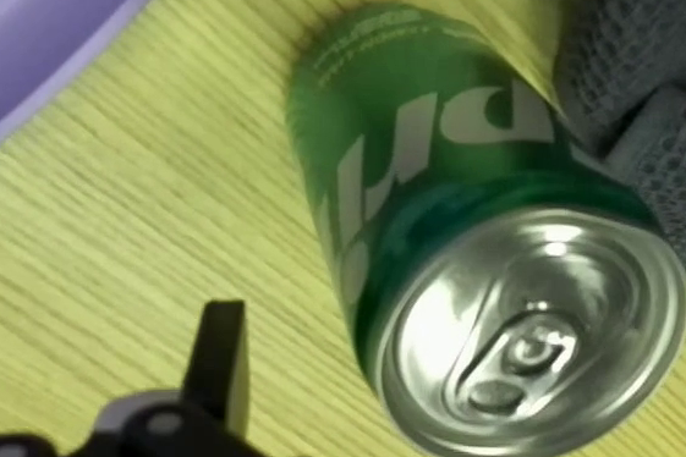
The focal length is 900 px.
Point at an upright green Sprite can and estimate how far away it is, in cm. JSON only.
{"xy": [384, 119], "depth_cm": 18.0}
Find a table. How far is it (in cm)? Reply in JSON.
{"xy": [20, 314], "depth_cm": 25.5}
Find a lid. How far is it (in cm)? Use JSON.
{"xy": [532, 352], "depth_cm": 15.7}
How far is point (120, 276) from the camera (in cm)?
25.4
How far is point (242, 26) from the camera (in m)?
0.22
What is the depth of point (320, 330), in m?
0.27
